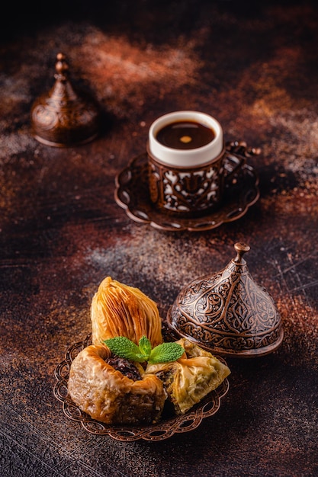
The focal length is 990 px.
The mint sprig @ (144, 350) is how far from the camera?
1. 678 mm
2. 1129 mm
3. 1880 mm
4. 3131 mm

1.

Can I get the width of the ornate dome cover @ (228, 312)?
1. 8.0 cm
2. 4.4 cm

1.

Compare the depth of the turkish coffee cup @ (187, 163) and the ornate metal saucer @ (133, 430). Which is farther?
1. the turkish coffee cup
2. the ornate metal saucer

1.

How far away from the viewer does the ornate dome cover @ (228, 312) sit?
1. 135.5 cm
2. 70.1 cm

2.

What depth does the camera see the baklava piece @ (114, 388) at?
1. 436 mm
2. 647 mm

2.

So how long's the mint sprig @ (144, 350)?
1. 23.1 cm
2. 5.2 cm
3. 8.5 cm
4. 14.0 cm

2.

